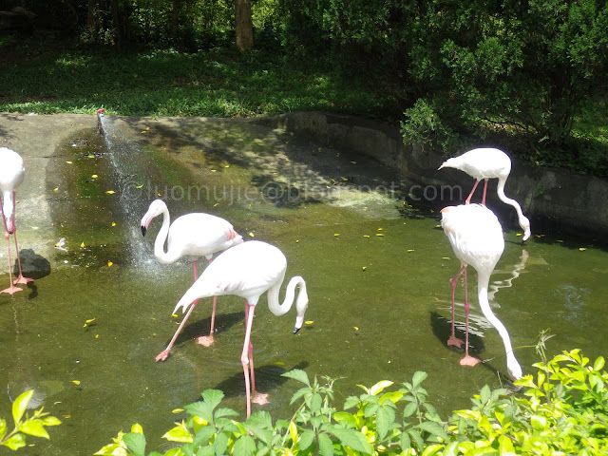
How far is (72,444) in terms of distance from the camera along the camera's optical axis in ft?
12.8

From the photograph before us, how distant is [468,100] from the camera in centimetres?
747

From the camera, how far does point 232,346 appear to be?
516cm

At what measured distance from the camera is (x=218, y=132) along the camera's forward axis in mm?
10117

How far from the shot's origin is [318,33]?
9062mm

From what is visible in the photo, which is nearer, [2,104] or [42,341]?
[42,341]

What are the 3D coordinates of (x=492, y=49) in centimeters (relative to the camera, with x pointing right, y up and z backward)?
(235, 222, -736)

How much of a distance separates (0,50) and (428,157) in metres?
12.1

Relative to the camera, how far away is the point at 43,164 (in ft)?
27.6

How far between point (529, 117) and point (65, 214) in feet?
20.8

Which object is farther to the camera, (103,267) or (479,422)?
(103,267)

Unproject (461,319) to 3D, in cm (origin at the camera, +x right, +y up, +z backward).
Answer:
(152, -88, -570)

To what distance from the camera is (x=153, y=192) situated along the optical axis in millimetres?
8344

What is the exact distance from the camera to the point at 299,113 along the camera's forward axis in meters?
10.7

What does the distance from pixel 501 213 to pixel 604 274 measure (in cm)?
202

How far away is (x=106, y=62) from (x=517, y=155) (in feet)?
35.5

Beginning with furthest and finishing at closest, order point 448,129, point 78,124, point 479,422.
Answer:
point 78,124 > point 448,129 > point 479,422

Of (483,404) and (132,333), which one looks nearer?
(483,404)

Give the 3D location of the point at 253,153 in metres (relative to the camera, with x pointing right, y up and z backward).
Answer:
(-0.84, 1.23, -9.75)

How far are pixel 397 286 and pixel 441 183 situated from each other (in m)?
3.24

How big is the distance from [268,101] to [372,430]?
10636mm

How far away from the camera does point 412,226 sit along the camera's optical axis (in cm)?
798

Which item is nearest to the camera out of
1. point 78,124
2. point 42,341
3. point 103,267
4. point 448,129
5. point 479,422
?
point 479,422
